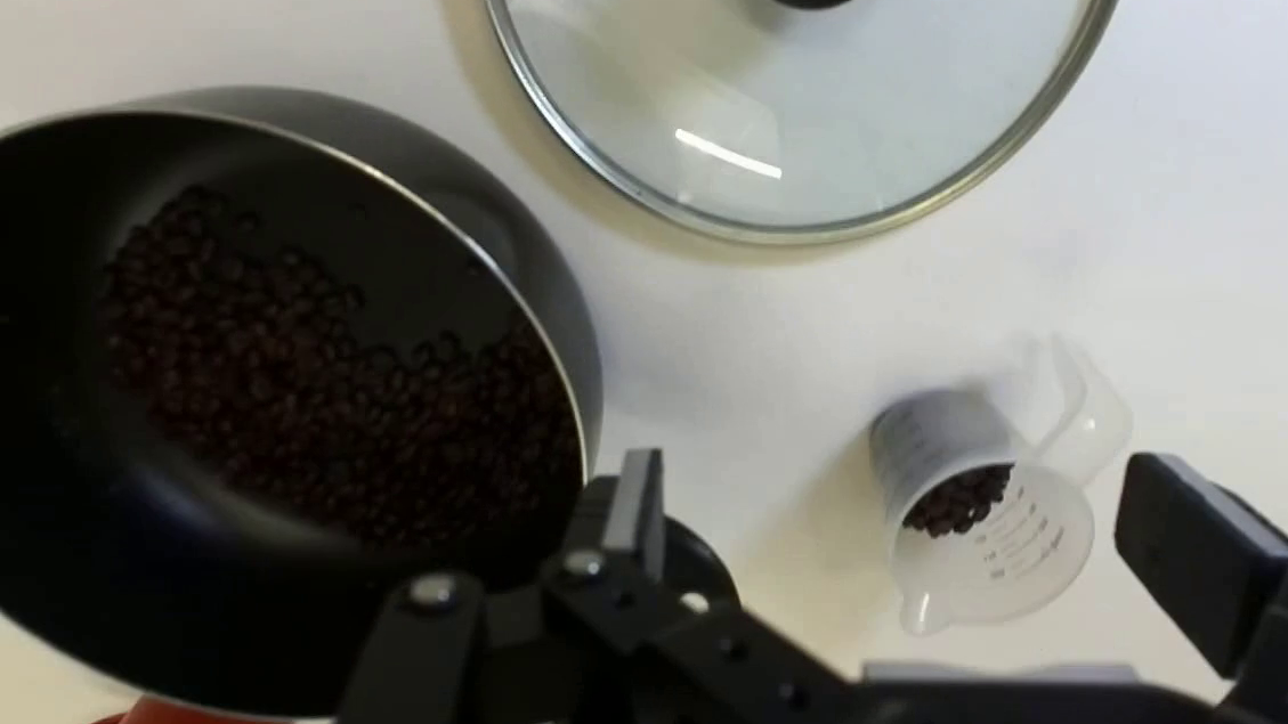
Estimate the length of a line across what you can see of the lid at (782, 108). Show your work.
True size ≈ 21.0 cm
Edges: (539, 108), (1052, 108)
Size in the image = 1052 - 539 = 513 px
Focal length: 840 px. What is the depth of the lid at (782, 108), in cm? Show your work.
Depth = focal length × true size / size in the image = 840 × 21.0 / 513 = 34.4 cm
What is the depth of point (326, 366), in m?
0.38
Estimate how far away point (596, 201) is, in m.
0.36
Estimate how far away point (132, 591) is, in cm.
36.0
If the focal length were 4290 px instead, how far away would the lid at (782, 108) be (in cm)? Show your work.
Depth = focal length × true size / size in the image = 4290 × 21.0 / 513 = 175.6 cm
